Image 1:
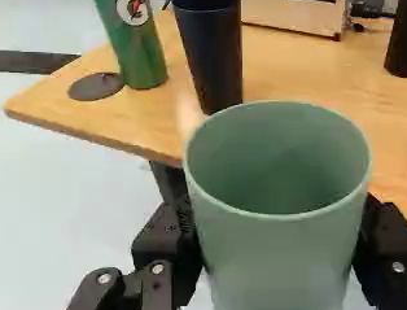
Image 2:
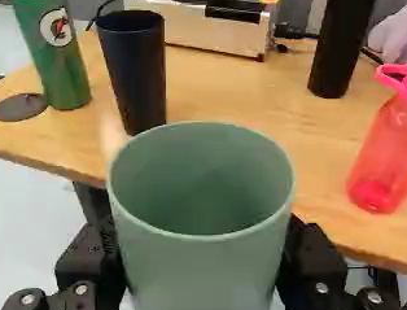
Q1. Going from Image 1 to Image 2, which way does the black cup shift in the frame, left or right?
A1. left

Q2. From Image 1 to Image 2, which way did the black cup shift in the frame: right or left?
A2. left

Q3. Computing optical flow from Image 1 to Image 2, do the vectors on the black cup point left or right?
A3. left

